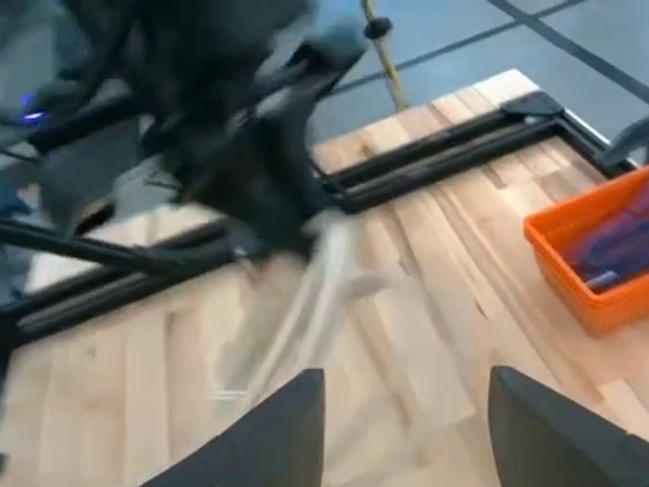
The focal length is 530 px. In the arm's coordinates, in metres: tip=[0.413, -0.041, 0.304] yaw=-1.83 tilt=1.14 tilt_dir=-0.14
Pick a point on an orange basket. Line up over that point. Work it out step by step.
Orange basket: pixel (646, 246)
Going straight down, the gripper lands: below the picture
Offset right in the picture ≈ 0.173 m
Offset up in the picture ≈ 0.279 m
Picture right, in the arm's axes = (cos(yaw), sin(yaw)) = (cos(-1.83), sin(-1.83)) = (-0.256, -0.967)
Picture up, in the arm's axes = (-sin(yaw), cos(yaw)) = (0.967, -0.256)
Move = offset right × picture right + offset up × picture up = 0.173 × (-0.256, -0.967) + 0.279 × (0.967, -0.256) = (0.226, -0.239) m
Target = tip + move = (0.413, -0.041) + (0.226, -0.239) = (0.639, -0.280) m
Distance to move = √(0.226² + (-0.239)²) = 0.329 m
Lined up before moving (within 0.02 m)? 0.329 ≥ 0.02, so no
